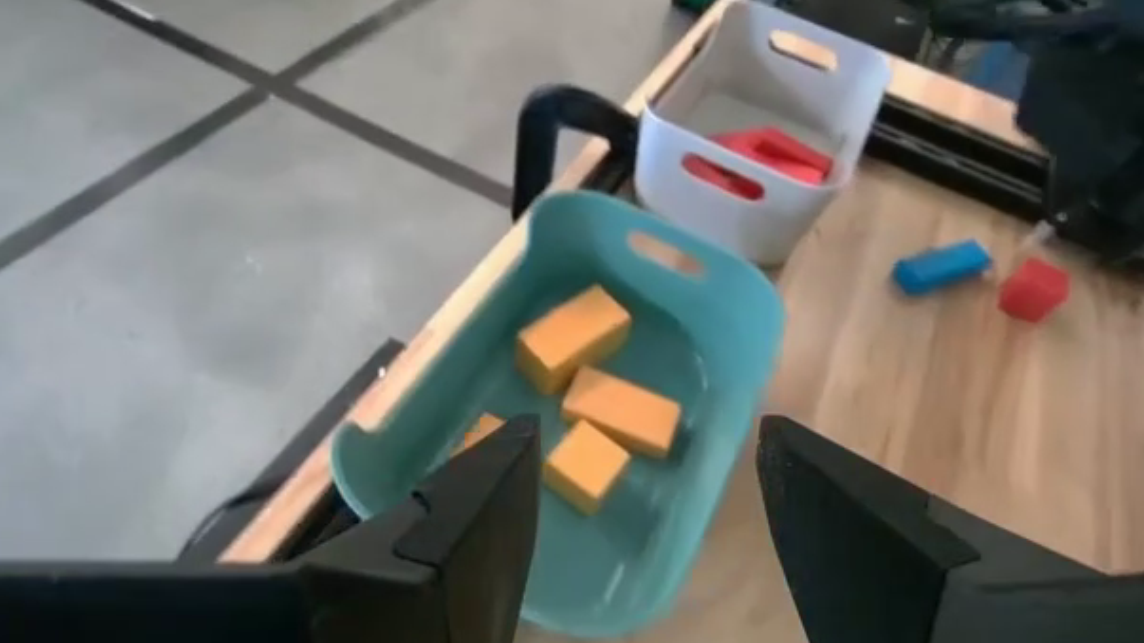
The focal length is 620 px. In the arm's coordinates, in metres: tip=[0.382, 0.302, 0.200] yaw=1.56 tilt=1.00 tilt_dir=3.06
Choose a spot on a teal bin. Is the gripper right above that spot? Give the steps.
Teal bin: pixel (701, 349)
Spot straight below the gripper: (592, 623)
Gap right in the picture ≈ 0.067 m
Gap up in the picture ≈ 0.167 m
Picture right, in the arm's axes = (cos(yaw), sin(yaw)) = (cos(1.56), sin(1.56)) = (0.011, 1.000)
Picture up, in the arm's axes = (-sin(yaw), cos(yaw)) = (-1.000, 0.011)
Move = gap right * picture right + gap up * picture up = 0.067 * (0.011, 1.000) + 0.167 * (-1.000, 0.011) = (-0.166, 0.069) m
New position = tip + move = (0.382, 0.302) + (-0.166, 0.069) = (0.216, 0.371) m
Length of the move = sqrt((-0.166)^2 + 0.069^2) = 0.180 m
Lined up (within 0.02 m)? 0.180 >= 0.02, so no
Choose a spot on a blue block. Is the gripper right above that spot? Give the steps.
Blue block: pixel (945, 266)
Spot straight below the gripper: (592, 623)
Gap right in the picture ≈ 0.256 m
Gap up in the picture ≈ 0.259 m
Picture right, in the arm's axes = (cos(yaw), sin(yaw)) = (cos(1.56), sin(1.56)) = (0.011, 1.000)
Picture up, in the arm's axes = (-sin(yaw), cos(yaw)) = (-1.000, 0.011)
Move = gap right * picture right + gap up * picture up = 0.256 * (0.011, 1.000) + 0.259 * (-1.000, 0.011) = (-0.256, 0.259) m
New position = tip + move = (0.382, 0.302) + (-0.256, 0.259) = (0.126, 0.561) m
Length of the move = sqrt((-0.256)^2 + 0.259^2) = 0.364 m
Lined up (within 0.02 m)? 0.364 >= 0.02, so no
